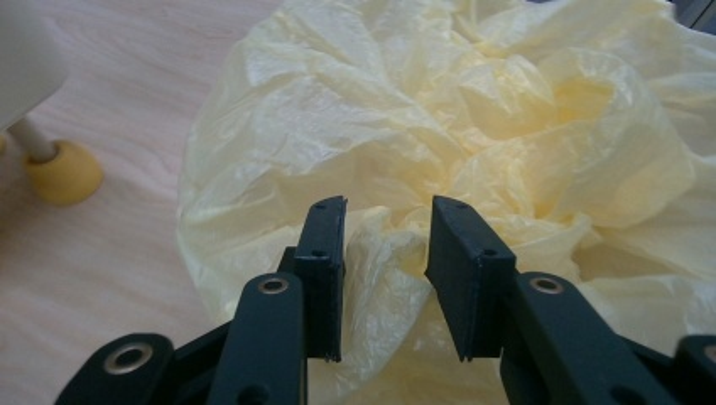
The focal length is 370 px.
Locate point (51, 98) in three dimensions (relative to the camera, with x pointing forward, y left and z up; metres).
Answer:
(0.276, 0.231, 0.078)

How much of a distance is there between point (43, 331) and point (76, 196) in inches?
3.08

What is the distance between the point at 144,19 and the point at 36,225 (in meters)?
0.23

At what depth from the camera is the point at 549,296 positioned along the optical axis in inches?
2.62

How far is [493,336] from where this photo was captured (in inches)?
3.03

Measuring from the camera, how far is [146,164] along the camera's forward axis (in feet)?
0.78

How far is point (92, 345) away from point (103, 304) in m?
0.02

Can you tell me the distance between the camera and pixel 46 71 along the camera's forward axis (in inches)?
6.43

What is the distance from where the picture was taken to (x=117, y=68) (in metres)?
0.30

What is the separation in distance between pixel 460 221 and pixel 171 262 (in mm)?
169

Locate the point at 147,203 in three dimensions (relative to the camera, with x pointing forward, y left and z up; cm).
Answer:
(22.1, 12.7, -0.1)

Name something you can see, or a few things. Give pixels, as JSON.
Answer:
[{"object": "crumpled yellow plastic bag", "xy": [473, 137]}]

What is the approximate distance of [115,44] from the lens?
12.55 inches

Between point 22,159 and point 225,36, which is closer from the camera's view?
point 22,159

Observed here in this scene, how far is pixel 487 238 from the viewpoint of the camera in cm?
8.0

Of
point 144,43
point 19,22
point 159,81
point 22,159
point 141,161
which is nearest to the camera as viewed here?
point 19,22

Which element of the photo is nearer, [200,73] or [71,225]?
[71,225]

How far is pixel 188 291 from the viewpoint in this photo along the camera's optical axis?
18.9 centimetres
